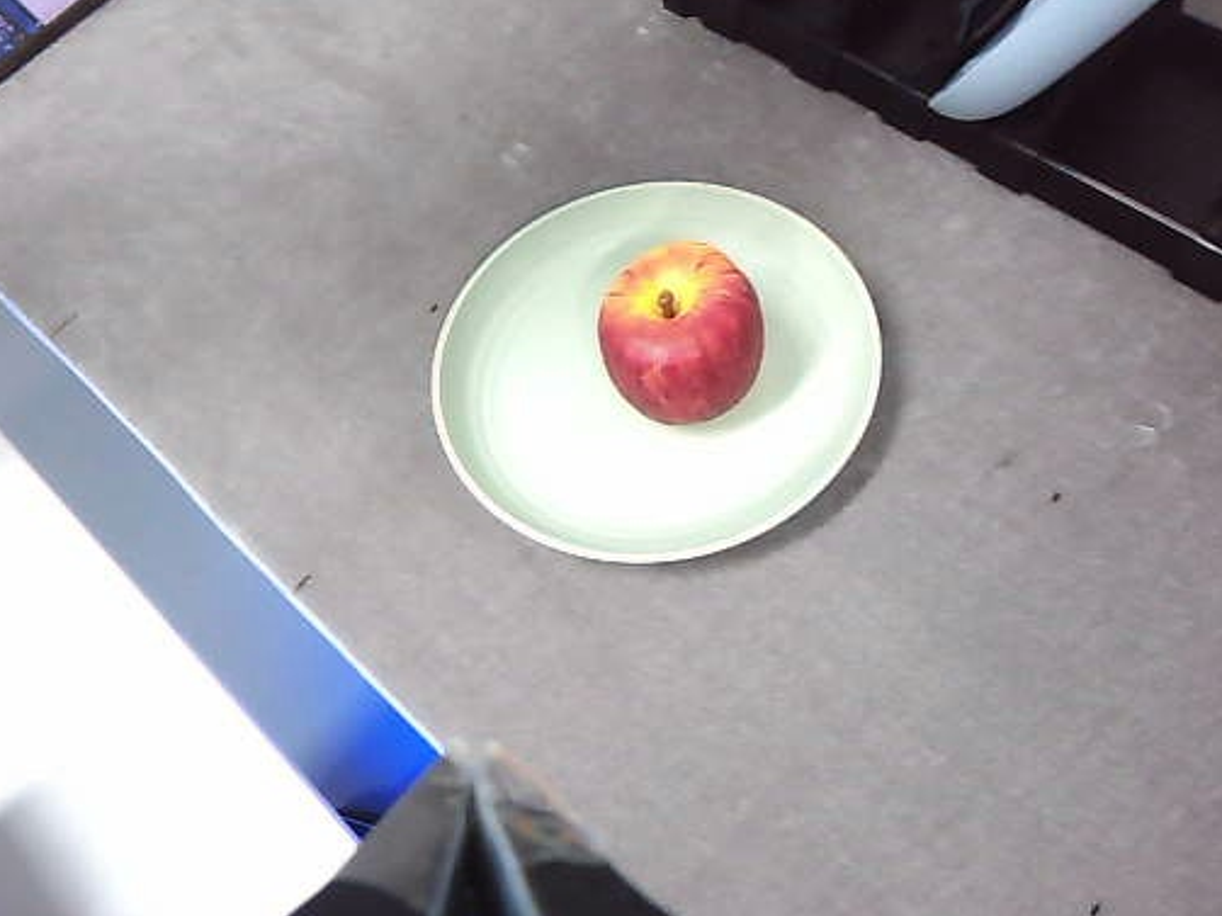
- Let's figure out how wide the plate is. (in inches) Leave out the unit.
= 8.0
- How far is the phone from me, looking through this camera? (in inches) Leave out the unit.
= 27.4
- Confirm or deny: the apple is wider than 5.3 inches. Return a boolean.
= False
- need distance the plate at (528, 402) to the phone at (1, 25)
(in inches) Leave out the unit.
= 17.7
